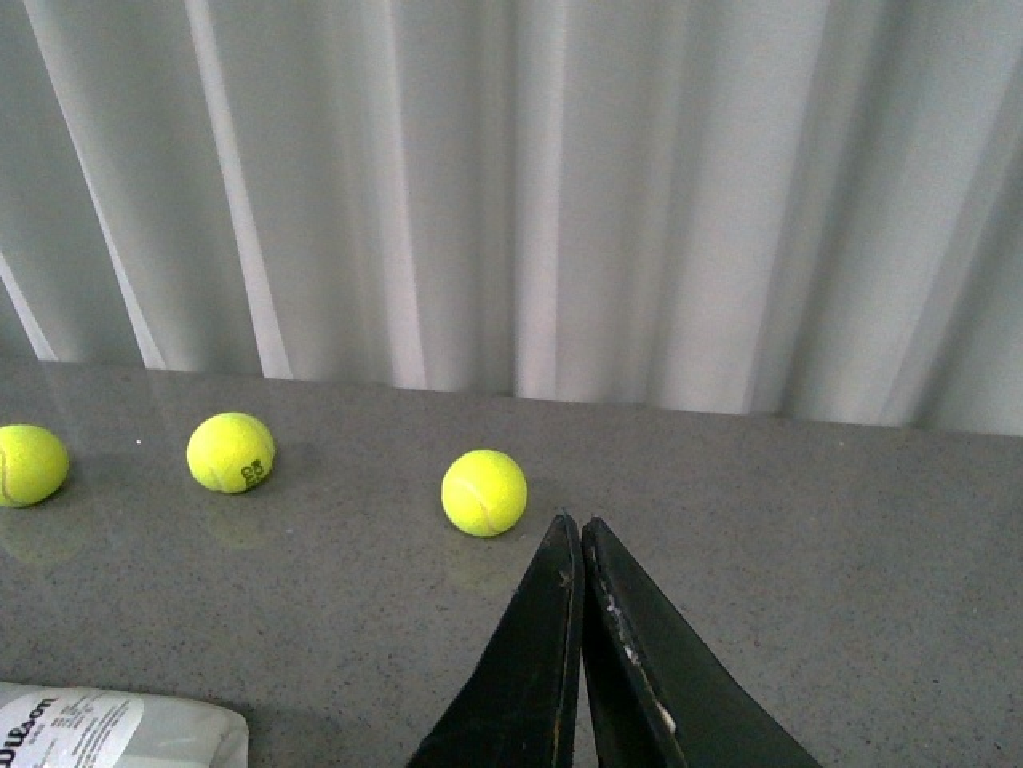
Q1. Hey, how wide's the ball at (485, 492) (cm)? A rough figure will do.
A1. Close to 7 cm.

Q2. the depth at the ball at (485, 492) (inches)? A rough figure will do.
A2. It's about 19 in away.

